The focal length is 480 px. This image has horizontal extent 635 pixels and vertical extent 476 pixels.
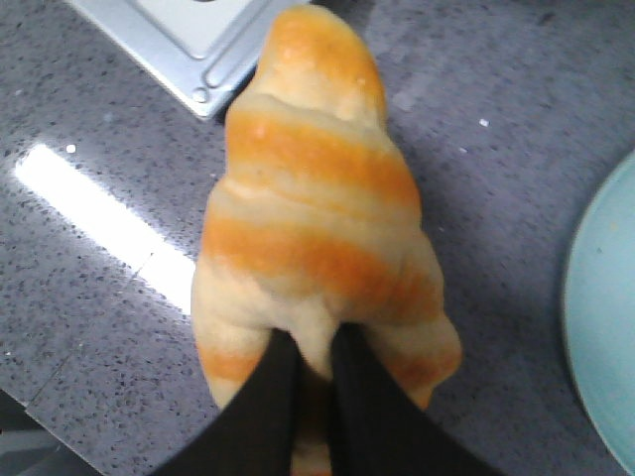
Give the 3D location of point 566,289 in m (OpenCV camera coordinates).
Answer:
(0.126, 0.032, 0.252)

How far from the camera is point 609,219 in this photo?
264 mm

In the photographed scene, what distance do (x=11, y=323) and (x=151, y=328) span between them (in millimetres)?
68

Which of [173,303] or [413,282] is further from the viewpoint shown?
[173,303]

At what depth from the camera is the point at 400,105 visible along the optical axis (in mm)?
266

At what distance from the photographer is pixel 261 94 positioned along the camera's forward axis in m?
0.13

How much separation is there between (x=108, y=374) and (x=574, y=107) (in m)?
0.29

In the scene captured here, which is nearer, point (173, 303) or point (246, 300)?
point (246, 300)

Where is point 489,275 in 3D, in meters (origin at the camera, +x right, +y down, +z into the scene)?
(0.091, 0.026, 0.264)

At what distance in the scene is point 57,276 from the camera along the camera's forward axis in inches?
9.75

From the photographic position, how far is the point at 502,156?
0.27m

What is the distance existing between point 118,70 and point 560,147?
0.793 feet

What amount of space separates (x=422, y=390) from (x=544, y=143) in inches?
7.59

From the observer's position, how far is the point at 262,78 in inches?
5.17

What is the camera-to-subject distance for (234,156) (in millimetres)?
123

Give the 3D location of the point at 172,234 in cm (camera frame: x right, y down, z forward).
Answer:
(-7.8, 0.4, 25.3)

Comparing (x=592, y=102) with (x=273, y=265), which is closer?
(x=273, y=265)

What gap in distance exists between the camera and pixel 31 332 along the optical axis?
0.24 metres

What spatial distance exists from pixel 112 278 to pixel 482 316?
195 mm

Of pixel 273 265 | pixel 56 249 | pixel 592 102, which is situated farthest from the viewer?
pixel 592 102

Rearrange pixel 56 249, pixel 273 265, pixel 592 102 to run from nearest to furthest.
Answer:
pixel 273 265
pixel 56 249
pixel 592 102

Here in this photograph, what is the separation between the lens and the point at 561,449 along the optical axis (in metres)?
0.26

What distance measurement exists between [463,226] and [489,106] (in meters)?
0.07
